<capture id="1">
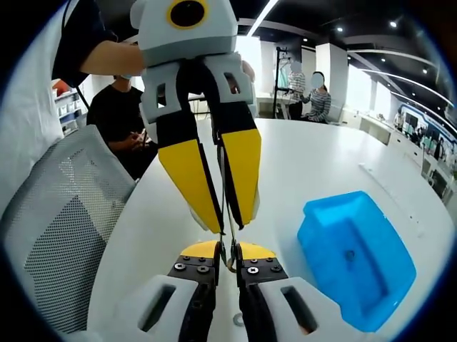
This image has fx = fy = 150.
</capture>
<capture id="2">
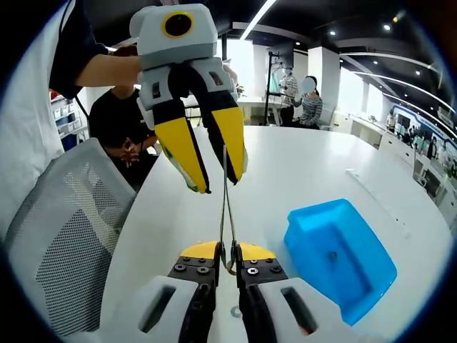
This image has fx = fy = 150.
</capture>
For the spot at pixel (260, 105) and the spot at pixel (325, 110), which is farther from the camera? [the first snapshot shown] It would be the spot at pixel (260, 105).
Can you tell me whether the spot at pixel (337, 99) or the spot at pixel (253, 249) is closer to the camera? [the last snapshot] That's the spot at pixel (253, 249).
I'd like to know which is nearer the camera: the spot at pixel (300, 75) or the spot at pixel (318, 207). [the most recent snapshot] The spot at pixel (318, 207) is nearer the lens.
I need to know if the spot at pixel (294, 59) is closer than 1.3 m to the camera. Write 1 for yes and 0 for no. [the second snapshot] 0
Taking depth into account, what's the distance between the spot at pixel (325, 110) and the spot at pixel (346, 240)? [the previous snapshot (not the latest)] About 2.0 m.
